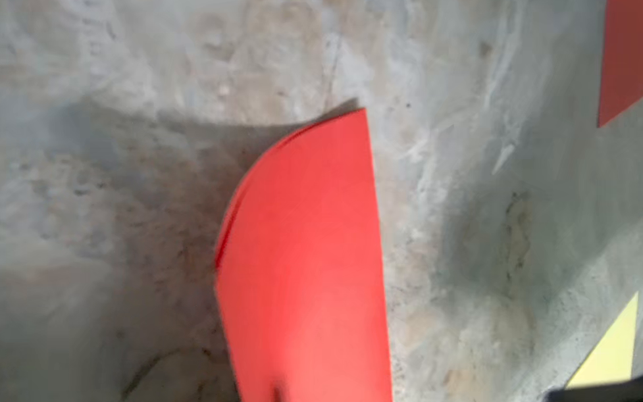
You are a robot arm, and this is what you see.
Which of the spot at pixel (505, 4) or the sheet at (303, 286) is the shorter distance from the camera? The sheet at (303, 286)
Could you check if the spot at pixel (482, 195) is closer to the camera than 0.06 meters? No
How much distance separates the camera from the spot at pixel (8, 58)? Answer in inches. Around 2 inches
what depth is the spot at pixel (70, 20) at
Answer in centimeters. Around 6 centimeters
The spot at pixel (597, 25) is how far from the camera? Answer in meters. Around 0.16 meters
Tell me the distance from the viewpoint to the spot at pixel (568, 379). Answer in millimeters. Around 221 millimeters
